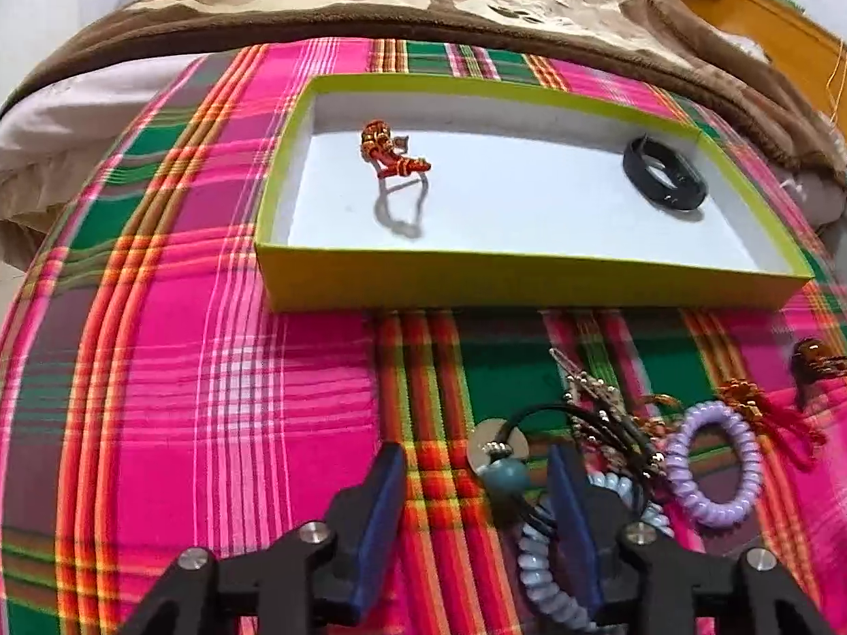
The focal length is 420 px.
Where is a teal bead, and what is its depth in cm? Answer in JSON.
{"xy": [506, 477], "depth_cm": 11.8}
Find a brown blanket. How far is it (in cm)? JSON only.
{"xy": [619, 22], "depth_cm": 94.1}
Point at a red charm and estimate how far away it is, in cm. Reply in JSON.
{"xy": [380, 148], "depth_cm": 19.8}
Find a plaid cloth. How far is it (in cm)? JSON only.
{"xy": [154, 416], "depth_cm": 11.2}
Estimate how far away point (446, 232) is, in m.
0.18
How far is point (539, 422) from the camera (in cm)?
14.2
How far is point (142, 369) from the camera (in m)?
0.12
